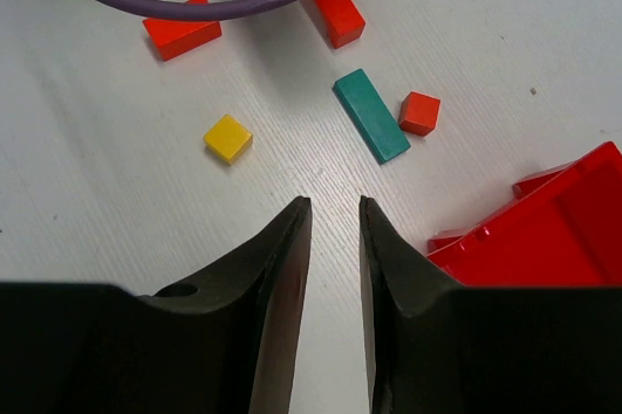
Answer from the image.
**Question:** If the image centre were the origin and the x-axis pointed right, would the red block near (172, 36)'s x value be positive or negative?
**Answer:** negative

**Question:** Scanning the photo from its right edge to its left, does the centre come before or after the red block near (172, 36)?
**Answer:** before

